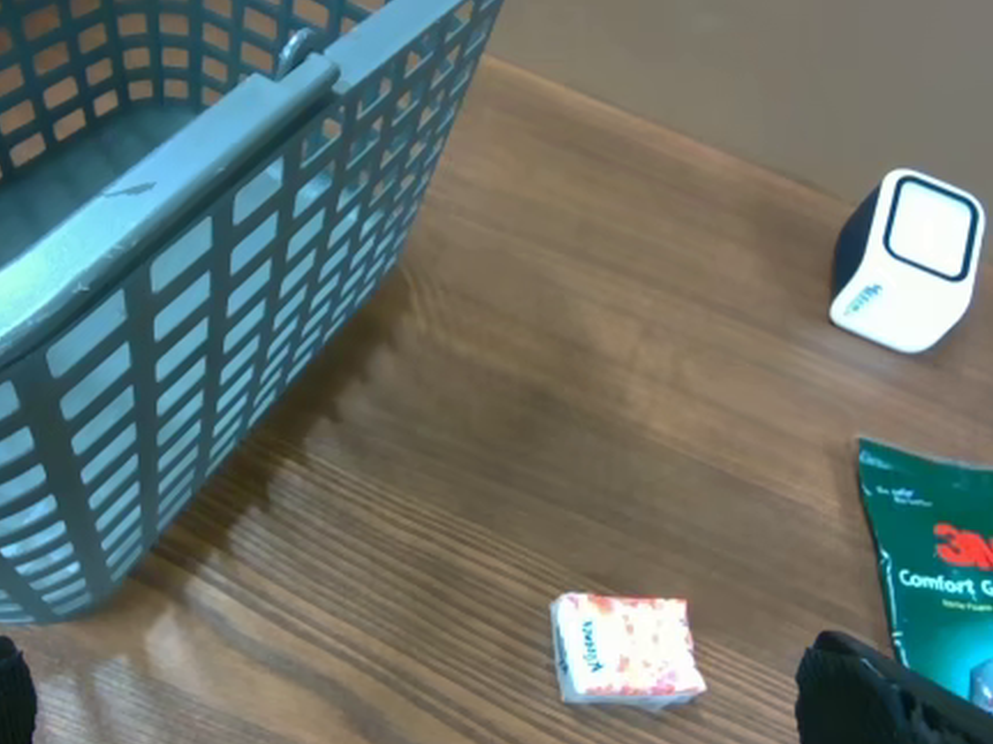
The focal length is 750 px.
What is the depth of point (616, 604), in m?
0.41
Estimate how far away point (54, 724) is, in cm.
34.5
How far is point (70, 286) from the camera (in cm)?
14.4
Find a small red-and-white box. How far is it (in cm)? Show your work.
Pixel: (625, 641)
Opposite edges: (556, 646), (691, 655)
Size in the image = √((691 - 556)² + (655 - 646)²) = 135 px
Actual size ≈ 7.2 cm
Depth = focal length × actual size / size in the image = 750 × 7.2 / 135 = 40.0 cm
